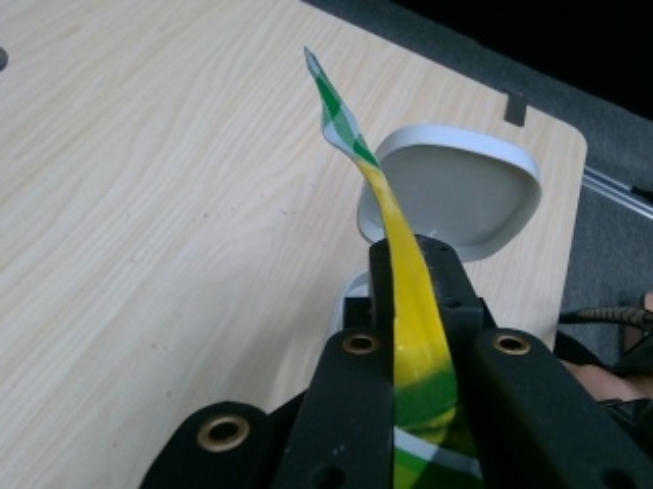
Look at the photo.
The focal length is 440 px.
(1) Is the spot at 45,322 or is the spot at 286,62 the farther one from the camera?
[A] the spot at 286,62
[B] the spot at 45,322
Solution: A
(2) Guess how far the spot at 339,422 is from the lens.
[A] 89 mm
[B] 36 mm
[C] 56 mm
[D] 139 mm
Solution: C
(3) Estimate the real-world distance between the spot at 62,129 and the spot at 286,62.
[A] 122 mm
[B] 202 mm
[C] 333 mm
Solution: B
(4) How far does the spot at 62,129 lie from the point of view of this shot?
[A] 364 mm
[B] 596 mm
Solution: A
